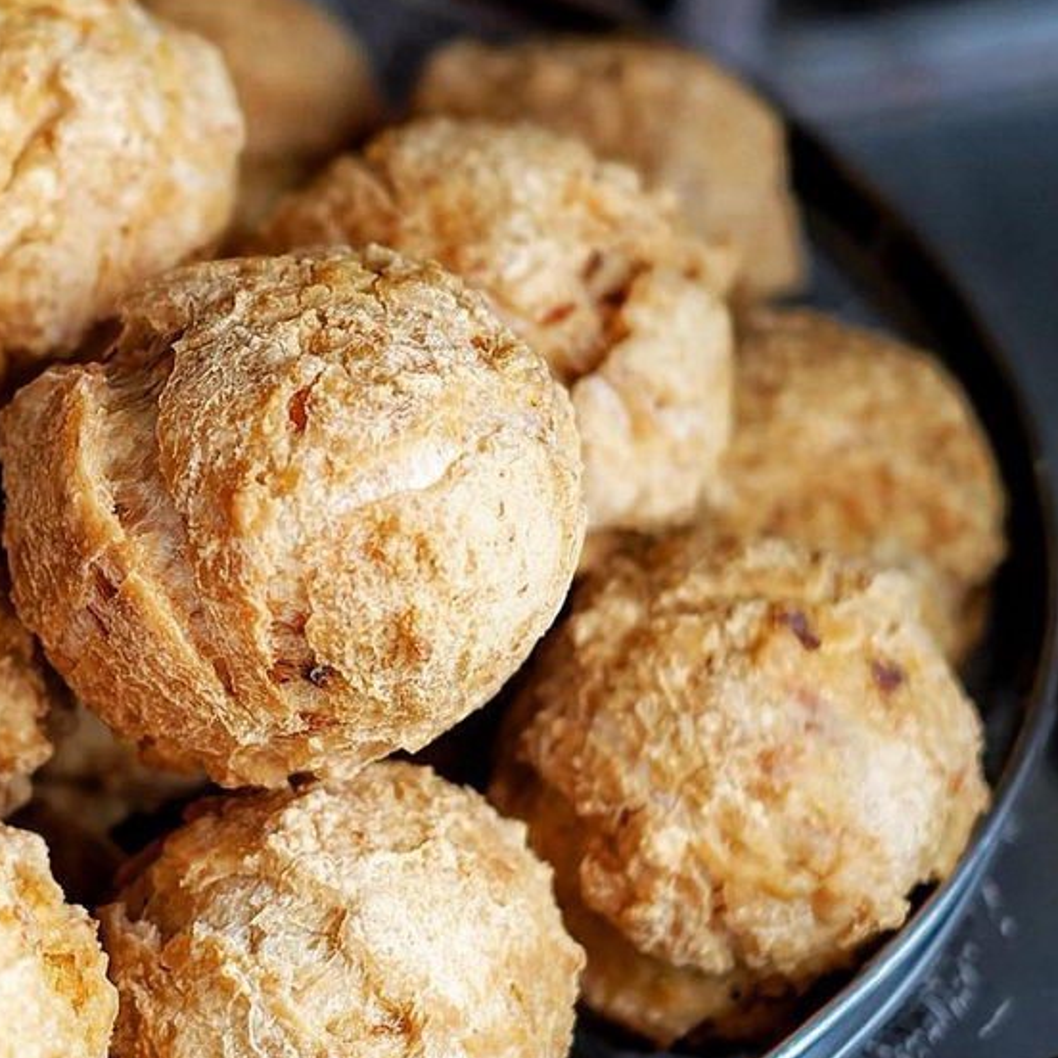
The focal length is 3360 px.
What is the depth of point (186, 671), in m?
0.267
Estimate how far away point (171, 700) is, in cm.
27.0
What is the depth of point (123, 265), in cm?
29.4
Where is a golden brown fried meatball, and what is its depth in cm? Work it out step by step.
Position in the image: (294, 512)
Opposite edges: (18, 593), (575, 432)
Size in pixels = sqrt((575 - 18)^2 + (593 - 432)^2) = 580 px
True size: about 4.6 cm
Depth = focal length * true size / size in pixels = 3360 * 4.6 / 580 = 26.6 cm
